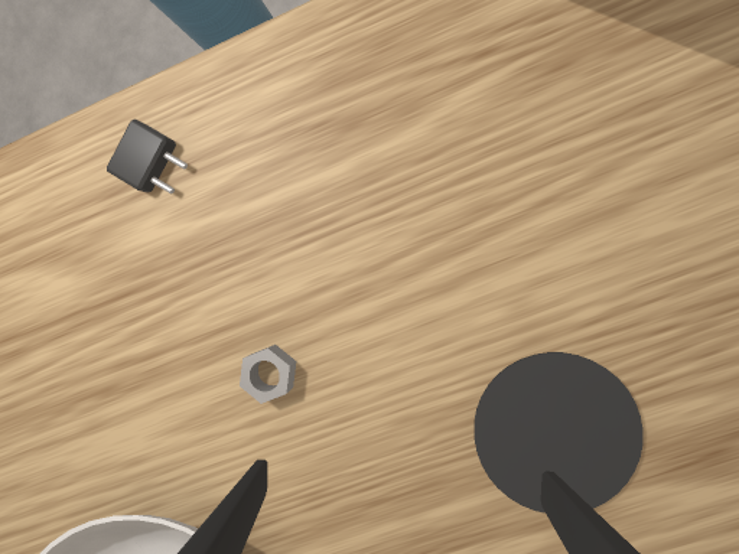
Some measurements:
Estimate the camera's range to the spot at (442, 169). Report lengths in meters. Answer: 0.343 meters
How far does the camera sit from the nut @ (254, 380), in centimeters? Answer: 35.3 centimeters
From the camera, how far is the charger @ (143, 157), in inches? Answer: 13.8 inches
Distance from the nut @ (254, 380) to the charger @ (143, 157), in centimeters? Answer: 16.6 centimeters
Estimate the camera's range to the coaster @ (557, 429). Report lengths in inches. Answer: 13.2 inches
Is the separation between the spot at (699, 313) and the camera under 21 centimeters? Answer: no
